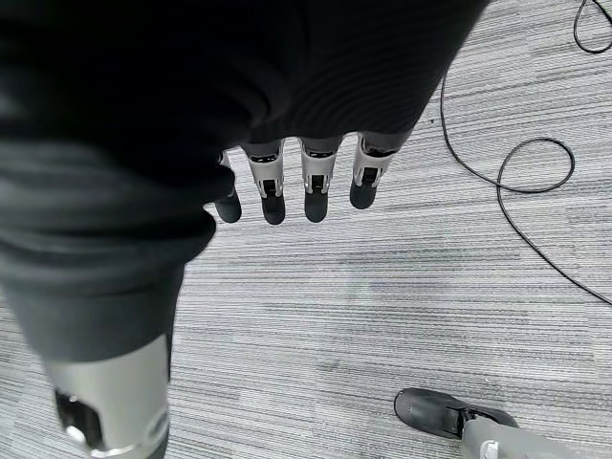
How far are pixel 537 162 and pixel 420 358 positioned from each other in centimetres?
45.6

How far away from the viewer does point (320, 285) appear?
0.673 metres

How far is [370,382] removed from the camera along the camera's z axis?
1.931 ft

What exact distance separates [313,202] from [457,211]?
489 mm

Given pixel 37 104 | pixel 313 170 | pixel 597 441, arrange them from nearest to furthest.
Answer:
pixel 37 104 < pixel 313 170 < pixel 597 441

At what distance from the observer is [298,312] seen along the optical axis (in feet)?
2.219

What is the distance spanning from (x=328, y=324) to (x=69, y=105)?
64.5cm

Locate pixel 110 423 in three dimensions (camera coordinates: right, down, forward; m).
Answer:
(-0.040, 0.040, 0.067)

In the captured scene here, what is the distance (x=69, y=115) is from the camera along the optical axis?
0.038 meters

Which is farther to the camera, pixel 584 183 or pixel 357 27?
pixel 584 183

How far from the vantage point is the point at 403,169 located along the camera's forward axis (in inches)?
26.80

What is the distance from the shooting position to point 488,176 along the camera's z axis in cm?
62.1

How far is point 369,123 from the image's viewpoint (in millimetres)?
102

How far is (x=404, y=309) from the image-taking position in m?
0.603

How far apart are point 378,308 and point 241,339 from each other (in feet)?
1.068

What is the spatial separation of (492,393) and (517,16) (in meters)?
0.837

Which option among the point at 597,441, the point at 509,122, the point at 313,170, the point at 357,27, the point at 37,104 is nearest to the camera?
the point at 37,104

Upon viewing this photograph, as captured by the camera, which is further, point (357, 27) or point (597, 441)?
point (597, 441)

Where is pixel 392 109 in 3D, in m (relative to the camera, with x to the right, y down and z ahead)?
(0.032, -0.043, 0.095)

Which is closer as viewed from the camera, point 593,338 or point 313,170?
point 313,170

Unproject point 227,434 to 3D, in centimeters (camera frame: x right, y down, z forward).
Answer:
(-13.9, 41.6, 65.9)

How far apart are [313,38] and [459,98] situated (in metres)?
0.786

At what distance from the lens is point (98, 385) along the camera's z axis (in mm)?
60
